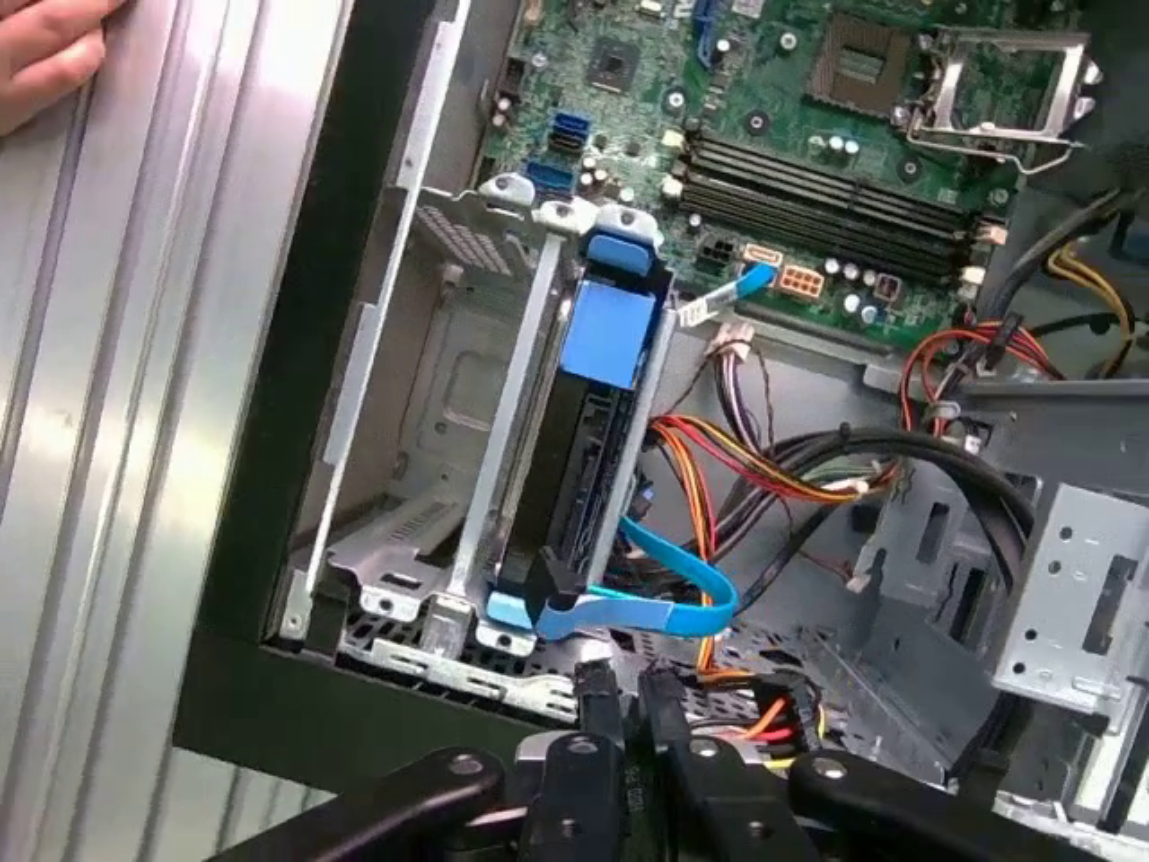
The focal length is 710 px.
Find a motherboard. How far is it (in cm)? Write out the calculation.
Position in the image: (747, 121)
Opposite edges: (478, 174), (1020, 174)
Span in the image = 1020 - 478 = 542 px
Actual span ≈ 25.8 cm
Distance = focal length * actual span / span in the image = 710 * 25.8 / 542 = 33.8 cm
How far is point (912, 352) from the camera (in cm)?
32.8
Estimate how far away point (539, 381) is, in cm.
21.2
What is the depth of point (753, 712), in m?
0.191
